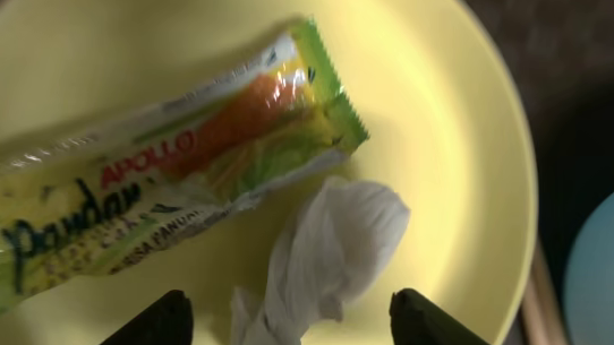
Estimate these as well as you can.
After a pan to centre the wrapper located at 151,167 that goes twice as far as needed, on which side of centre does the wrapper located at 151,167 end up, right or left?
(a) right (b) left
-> (a) right
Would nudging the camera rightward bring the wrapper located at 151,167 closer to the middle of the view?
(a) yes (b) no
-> (b) no
